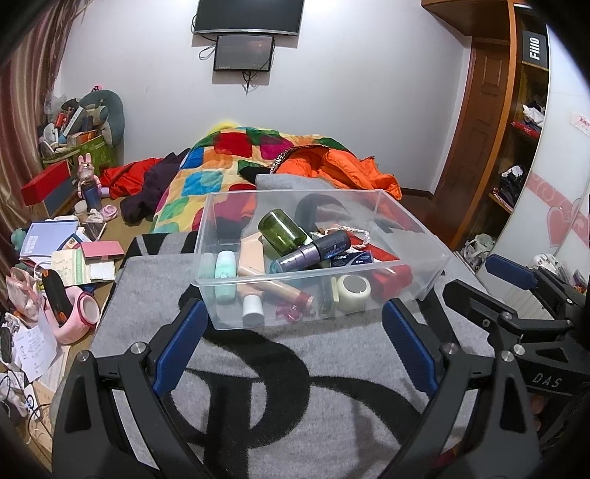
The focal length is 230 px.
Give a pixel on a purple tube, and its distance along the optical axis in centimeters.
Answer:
[313,251], 24.2 centimeters

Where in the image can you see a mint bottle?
(225, 275)

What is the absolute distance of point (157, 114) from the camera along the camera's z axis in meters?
1.29

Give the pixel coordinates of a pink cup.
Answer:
(81, 313)

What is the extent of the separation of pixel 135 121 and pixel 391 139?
2.21 meters

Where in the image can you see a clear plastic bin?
(207,221)

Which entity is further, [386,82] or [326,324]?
[386,82]

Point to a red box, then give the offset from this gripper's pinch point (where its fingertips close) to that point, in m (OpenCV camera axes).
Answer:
(391,276), offset (0.091, 0.002, 0.069)

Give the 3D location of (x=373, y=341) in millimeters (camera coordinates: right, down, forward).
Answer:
(78, 103, 200)

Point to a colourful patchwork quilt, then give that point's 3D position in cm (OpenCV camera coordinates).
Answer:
(229, 162), at (-23.2, -26.5, 74.1)

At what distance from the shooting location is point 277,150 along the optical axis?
2.770 feet

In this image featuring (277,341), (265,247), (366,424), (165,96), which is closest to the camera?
(366,424)

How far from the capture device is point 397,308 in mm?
97

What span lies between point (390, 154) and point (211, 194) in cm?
208.1

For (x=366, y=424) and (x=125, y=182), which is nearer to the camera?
(x=366, y=424)

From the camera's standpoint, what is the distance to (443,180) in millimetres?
2014

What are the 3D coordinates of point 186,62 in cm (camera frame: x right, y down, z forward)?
(-78.0, -125.6, 111.4)

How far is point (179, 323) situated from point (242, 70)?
1.69m

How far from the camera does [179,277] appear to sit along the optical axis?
0.24 meters

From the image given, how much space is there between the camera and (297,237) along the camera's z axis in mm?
265

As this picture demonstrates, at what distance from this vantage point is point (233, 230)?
30.7cm

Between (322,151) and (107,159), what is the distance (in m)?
1.61

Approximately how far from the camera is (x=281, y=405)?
14.2 cm
